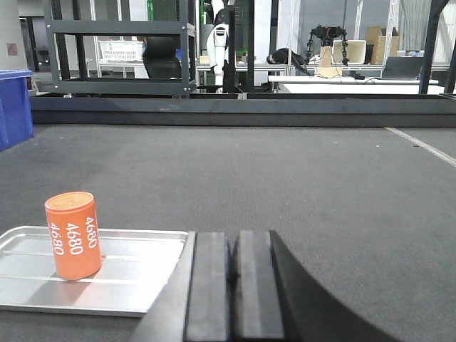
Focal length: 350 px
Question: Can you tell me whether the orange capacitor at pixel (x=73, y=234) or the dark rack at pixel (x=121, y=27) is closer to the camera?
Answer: The orange capacitor

